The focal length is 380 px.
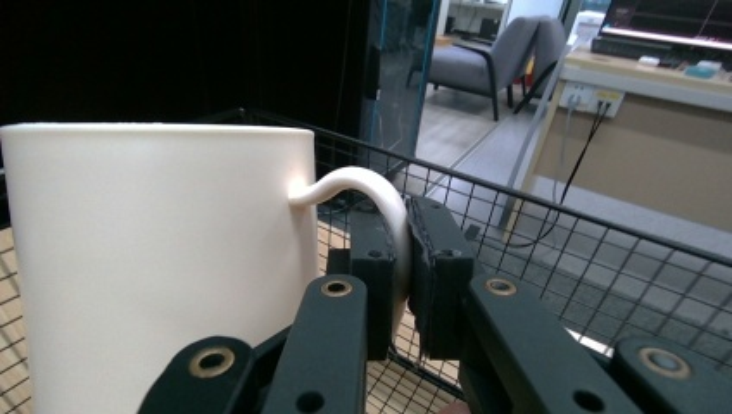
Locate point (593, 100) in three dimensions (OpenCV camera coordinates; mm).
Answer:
(731, -340, 1196)

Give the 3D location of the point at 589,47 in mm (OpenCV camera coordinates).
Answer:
(872, -620, 1448)

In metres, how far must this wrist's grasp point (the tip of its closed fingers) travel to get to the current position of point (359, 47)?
1.225

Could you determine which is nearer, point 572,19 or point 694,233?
point 694,233

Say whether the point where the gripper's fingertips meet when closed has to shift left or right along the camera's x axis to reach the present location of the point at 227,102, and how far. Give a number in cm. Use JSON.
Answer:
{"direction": "left", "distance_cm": 48.2}

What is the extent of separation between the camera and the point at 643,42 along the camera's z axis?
1.354 metres

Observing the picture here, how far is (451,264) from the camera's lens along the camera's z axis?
0.074 m

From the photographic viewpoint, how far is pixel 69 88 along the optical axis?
2.937ft

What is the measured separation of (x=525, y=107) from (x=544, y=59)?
465 millimetres

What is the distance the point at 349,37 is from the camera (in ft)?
3.984

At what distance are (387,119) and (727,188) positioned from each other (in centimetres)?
116.8

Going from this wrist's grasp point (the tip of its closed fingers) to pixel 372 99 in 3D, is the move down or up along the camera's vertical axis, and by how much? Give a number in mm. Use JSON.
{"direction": "up", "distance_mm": 398}

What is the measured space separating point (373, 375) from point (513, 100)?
3.449 metres

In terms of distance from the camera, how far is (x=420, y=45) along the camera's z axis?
5.482 ft

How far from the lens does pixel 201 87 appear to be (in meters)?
1.209

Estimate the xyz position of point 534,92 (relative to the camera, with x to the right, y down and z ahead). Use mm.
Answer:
(1360, -921, 3008)

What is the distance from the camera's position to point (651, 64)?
1256 mm

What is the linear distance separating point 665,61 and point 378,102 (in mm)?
1003

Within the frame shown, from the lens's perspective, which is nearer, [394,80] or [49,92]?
[49,92]

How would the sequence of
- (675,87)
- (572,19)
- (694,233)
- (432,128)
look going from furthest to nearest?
(572,19) → (432,128) → (694,233) → (675,87)

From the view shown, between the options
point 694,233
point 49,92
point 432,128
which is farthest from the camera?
point 432,128

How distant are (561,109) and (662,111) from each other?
0.914ft

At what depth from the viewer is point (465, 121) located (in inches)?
111.37

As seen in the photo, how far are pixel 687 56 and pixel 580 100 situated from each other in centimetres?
49.4

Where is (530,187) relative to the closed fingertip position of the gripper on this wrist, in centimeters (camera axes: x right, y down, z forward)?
(61.8, -8.0, 130.6)

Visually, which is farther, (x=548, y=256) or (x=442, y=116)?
(x=442, y=116)

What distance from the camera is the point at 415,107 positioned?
1.838 metres
